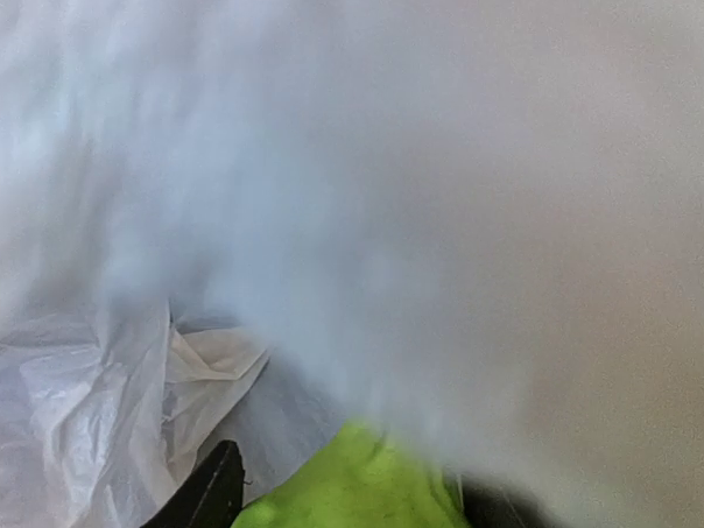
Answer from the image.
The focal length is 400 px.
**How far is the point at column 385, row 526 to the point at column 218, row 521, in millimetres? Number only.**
37

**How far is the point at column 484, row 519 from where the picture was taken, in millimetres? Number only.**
76

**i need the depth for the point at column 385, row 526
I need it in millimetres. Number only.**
72

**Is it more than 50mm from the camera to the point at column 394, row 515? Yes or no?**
Yes.

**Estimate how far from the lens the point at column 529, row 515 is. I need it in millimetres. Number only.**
59

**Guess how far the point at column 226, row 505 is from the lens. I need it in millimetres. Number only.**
77

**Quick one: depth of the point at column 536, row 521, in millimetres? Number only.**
57

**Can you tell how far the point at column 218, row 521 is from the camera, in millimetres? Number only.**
72

